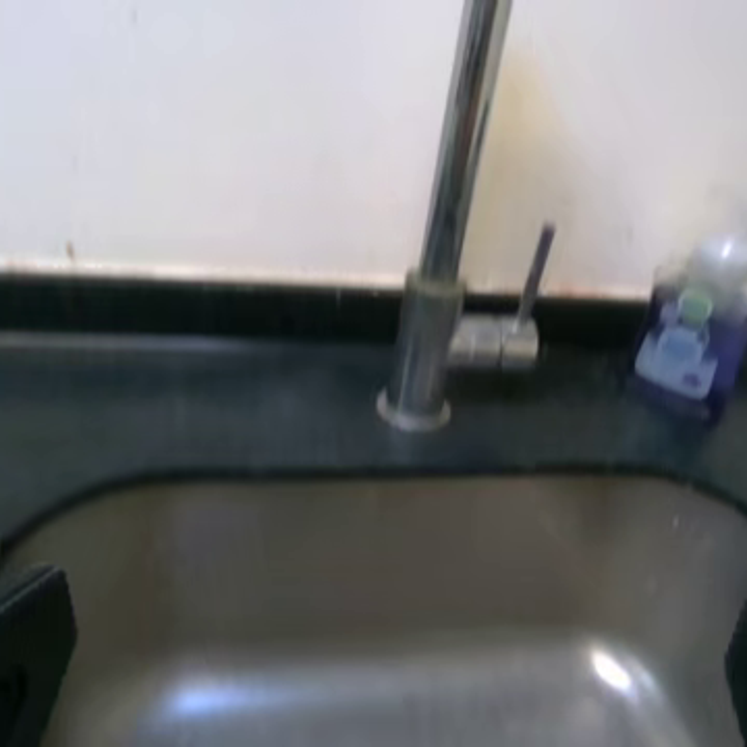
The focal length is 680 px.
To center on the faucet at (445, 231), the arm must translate right.
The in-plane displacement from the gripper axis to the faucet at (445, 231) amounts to 1.9 cm to the right and 3.3 cm down.
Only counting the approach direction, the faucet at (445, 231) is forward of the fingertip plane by 31.2 cm.
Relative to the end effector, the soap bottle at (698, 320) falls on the right.
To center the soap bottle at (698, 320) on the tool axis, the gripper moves 20.0 cm to the right and 11.1 cm down.
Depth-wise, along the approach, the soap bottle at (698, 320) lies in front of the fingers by 36.9 cm.
